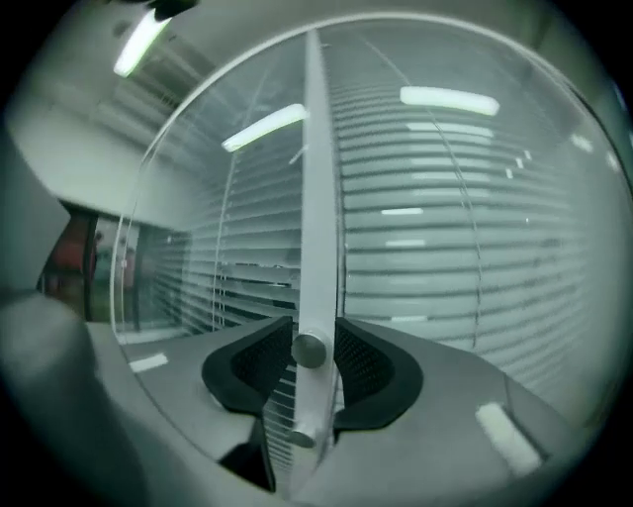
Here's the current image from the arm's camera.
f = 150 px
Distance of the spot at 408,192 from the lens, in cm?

12.9 cm.

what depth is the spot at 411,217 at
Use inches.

5.0 in.

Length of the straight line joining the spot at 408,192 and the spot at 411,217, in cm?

2.6 cm.

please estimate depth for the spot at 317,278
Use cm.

12.3 cm.

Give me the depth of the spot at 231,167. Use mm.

231 mm.

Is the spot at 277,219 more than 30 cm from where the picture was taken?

No.

